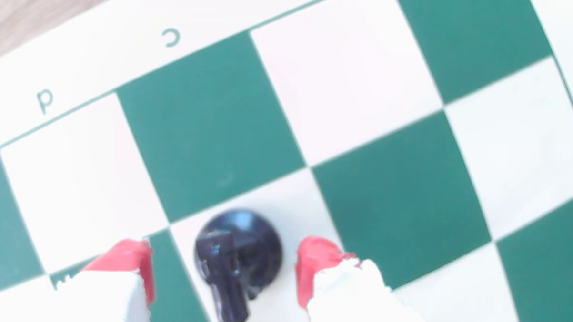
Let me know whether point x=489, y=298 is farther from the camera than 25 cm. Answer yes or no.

No.

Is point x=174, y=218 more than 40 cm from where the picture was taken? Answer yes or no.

No.

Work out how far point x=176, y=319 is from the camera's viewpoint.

Point x=176, y=319 sits about 14.6 cm away.

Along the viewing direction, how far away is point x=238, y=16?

Approximately 14.5 cm.

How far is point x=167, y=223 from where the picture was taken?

14.6 cm or so.

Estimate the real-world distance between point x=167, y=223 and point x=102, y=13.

Close to 5.8 cm.

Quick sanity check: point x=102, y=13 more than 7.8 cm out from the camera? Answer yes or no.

Yes.

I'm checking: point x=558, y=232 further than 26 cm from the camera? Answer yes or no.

No.

